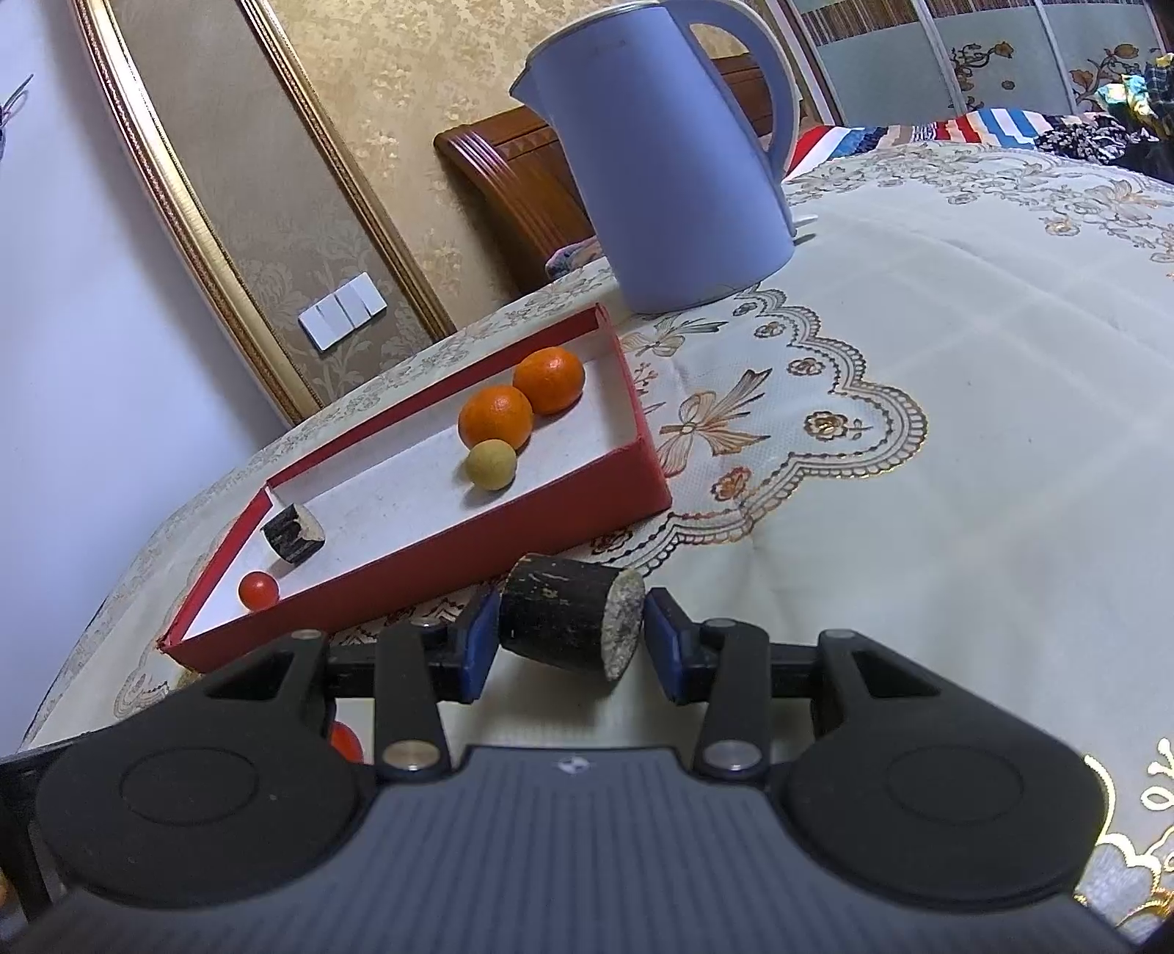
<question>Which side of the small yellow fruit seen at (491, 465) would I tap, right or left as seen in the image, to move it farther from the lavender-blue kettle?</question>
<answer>right</answer>
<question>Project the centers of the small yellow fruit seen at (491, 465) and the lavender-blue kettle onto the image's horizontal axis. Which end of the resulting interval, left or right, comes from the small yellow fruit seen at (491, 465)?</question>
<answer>left</answer>
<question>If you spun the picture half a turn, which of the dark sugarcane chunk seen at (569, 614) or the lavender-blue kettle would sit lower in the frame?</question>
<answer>the lavender-blue kettle</answer>
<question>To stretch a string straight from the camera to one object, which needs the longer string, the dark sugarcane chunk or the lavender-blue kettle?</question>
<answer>the lavender-blue kettle</answer>
